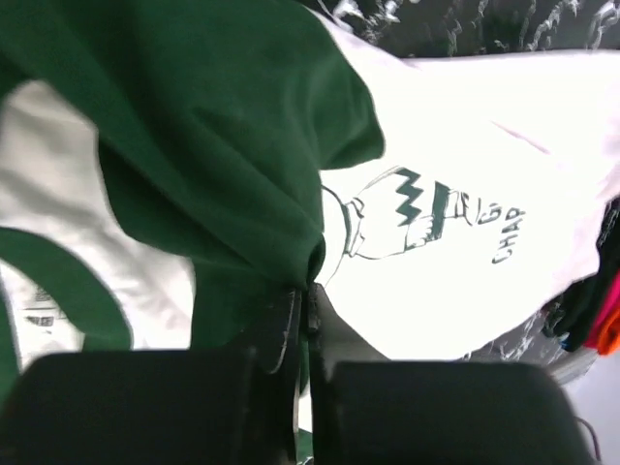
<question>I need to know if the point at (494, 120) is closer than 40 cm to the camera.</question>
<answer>yes</answer>
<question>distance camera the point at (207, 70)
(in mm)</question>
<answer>151 mm</answer>
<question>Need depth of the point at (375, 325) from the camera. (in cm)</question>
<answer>33.3 cm</answer>
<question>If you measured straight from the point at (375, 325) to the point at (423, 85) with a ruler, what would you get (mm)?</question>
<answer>200 mm</answer>
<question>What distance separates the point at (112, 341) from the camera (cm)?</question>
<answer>20.0 cm</answer>
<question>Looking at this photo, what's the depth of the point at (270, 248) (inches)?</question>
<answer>5.7 in</answer>
